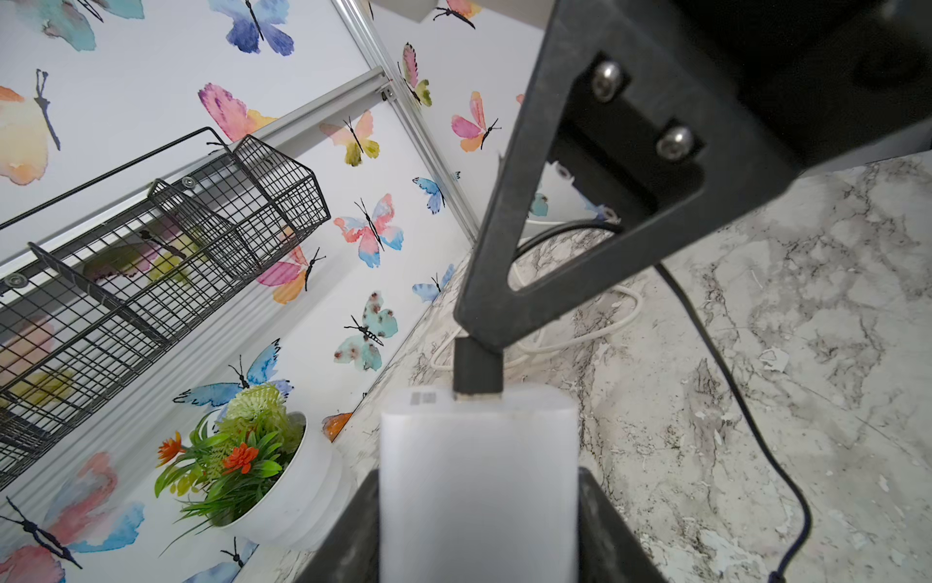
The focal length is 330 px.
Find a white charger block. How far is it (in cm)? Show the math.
Location: (477, 472)
Edges: (379, 483), (577, 483)
Size in pixels = 577 - 379 = 198 px
True size ≈ 4.1 cm
Distance = focal length · true size / size in pixels = 330 · 4.1 / 198 = 6.8 cm
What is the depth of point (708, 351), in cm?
32.9
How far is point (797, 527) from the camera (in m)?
0.21
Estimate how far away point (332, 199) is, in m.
0.59
